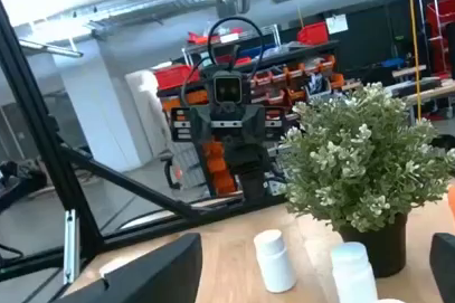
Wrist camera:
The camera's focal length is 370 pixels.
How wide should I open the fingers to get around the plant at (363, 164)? 15 cm.
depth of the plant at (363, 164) 35 cm.
